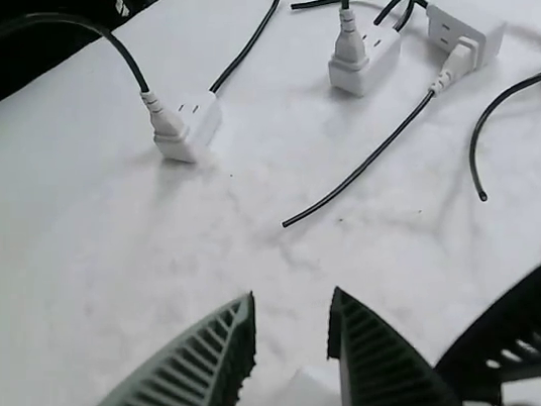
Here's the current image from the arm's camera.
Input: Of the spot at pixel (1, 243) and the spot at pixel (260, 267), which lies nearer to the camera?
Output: The spot at pixel (260, 267)
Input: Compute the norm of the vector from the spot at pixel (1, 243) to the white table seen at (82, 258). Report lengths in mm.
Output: 55 mm
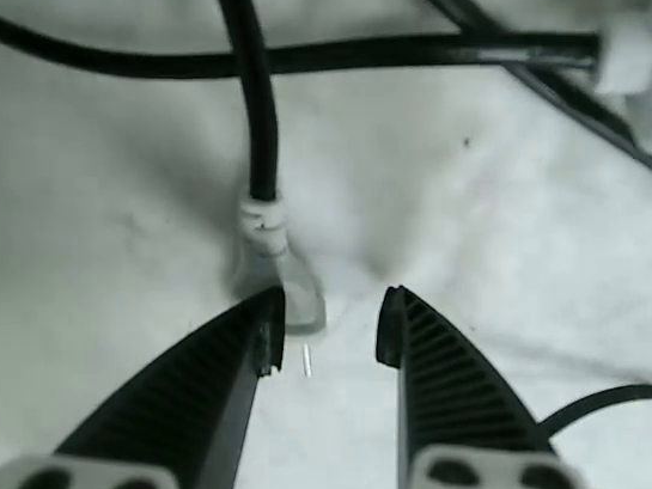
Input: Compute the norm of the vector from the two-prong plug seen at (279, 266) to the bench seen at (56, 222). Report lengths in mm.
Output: 51 mm
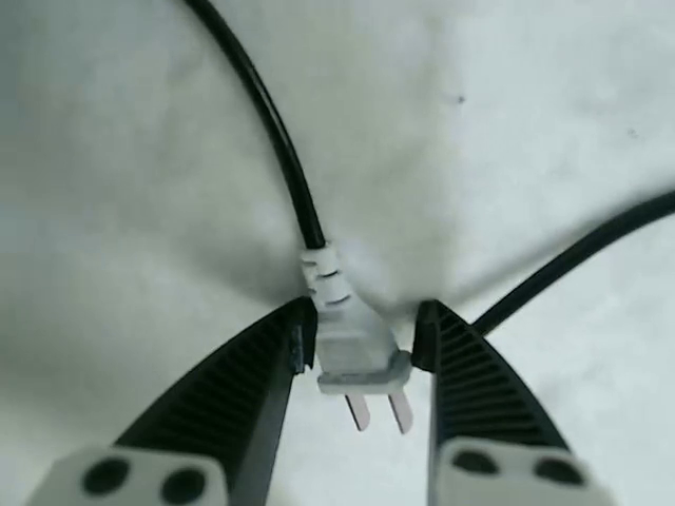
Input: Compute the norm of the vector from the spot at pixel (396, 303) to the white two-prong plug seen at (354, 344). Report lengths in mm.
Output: 15 mm
